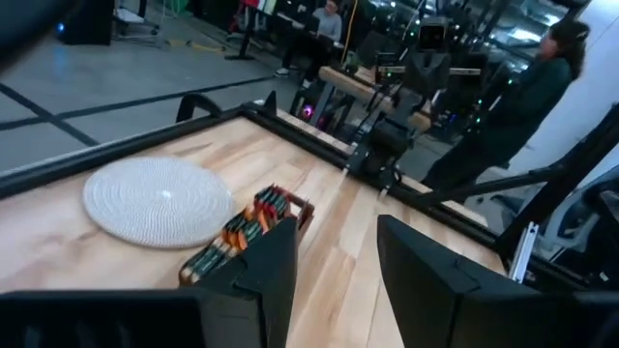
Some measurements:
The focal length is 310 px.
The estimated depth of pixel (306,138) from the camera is 83.4 cm.
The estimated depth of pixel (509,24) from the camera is 364.1 cm.
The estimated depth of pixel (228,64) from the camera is 417.9 cm.
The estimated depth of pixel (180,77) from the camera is 313.5 cm.
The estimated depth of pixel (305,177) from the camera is 68.1 cm.
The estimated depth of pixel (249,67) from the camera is 443.6 cm.
